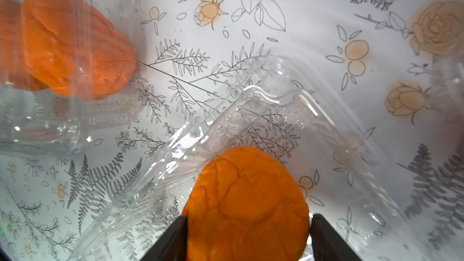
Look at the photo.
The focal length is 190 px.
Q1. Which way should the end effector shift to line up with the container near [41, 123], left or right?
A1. Left.

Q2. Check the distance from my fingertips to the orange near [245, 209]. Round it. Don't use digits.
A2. Two centimetres.

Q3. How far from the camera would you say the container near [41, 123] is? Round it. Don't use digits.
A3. Nineteen centimetres.

